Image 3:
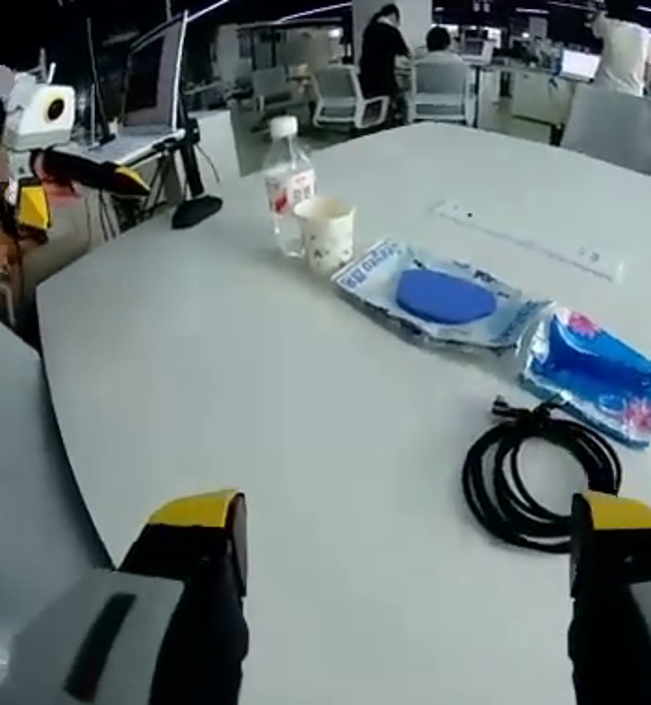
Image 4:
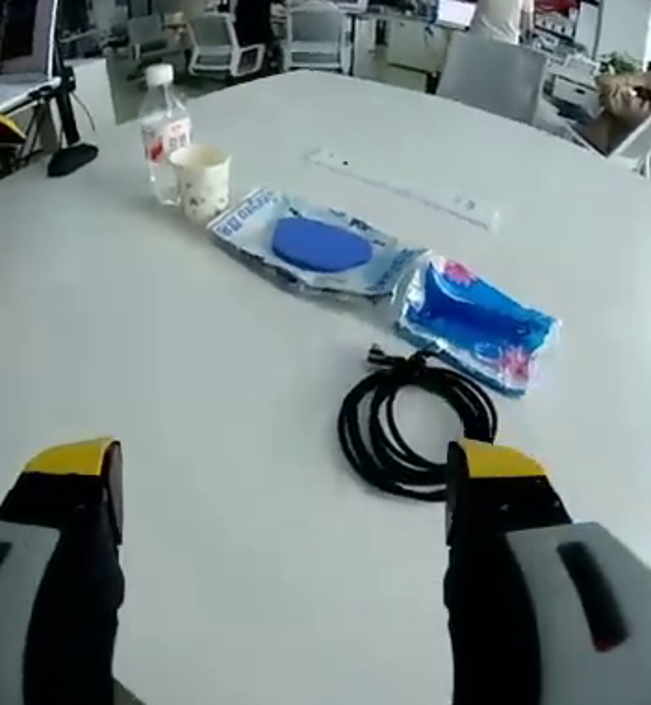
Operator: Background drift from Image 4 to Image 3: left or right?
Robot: right
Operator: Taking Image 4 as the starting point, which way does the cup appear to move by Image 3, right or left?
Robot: right
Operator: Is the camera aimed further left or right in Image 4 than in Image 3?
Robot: right
